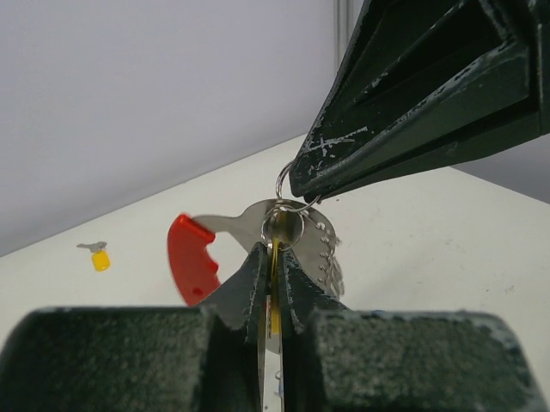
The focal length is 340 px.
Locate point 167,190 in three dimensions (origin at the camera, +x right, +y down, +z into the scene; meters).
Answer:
(-0.215, -0.036, 0.668)

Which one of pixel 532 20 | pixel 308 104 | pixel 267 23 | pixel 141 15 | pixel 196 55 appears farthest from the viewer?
pixel 308 104

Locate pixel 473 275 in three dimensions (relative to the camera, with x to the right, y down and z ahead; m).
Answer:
(0.246, 0.082, 0.414)

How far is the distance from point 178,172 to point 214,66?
0.22 meters

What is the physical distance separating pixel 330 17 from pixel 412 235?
0.54 m

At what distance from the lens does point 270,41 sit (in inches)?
27.14

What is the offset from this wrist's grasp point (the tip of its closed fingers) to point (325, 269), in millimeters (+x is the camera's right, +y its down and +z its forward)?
(23, 10, 8)

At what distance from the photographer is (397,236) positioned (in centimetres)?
48.5

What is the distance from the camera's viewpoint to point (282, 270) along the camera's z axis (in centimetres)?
10.9

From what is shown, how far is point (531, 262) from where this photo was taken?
419 mm

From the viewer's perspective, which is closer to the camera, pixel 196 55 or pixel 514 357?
pixel 514 357

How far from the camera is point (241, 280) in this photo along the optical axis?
9.9 centimetres

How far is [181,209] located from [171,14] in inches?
13.21

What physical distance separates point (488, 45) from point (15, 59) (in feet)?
2.01

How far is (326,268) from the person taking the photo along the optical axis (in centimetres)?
15.8

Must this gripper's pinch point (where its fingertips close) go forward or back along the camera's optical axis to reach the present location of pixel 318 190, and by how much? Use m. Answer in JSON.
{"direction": "back", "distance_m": 0.024}

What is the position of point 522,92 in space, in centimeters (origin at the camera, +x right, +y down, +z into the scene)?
(6.5, -3.1, 8.8)

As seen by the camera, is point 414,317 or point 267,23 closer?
point 414,317

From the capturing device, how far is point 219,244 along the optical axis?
517mm

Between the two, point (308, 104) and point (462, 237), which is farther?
point (308, 104)

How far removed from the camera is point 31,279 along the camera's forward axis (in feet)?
1.65

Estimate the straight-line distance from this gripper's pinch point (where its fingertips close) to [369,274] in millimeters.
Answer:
317

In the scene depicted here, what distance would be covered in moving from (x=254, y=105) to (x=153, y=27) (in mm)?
248

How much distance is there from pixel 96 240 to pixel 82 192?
0.358 ft

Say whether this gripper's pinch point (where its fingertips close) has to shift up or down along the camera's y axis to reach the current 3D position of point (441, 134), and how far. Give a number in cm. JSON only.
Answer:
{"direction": "up", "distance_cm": 4.1}

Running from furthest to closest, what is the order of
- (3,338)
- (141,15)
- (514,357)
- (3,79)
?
1. (141,15)
2. (3,79)
3. (3,338)
4. (514,357)

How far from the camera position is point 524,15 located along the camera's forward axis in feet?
0.25
